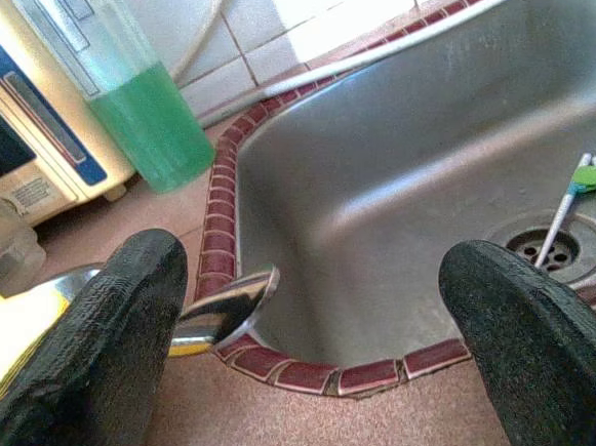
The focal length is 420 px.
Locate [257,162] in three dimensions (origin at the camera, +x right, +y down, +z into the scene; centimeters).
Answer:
(-3.5, -5.2, 36.0)

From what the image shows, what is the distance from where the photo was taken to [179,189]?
1.020 feet

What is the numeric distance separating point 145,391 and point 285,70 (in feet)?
1.41

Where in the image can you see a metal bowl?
(228, 303)

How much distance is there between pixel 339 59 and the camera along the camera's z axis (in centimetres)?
39.5

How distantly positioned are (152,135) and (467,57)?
0.945ft

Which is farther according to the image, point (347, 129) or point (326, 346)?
point (347, 129)

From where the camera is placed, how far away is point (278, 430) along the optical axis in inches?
4.66

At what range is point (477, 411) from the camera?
0.328 feet

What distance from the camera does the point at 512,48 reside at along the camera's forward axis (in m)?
0.38

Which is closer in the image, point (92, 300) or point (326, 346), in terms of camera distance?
point (92, 300)

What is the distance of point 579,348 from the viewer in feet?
0.20

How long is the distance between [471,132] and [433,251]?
0.14 m

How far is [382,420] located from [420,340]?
209mm

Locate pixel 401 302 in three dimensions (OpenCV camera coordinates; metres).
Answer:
(0.085, 0.066, 0.339)

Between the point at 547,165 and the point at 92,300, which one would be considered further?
the point at 547,165

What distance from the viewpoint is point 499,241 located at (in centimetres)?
34.6

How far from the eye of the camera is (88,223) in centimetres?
33.2
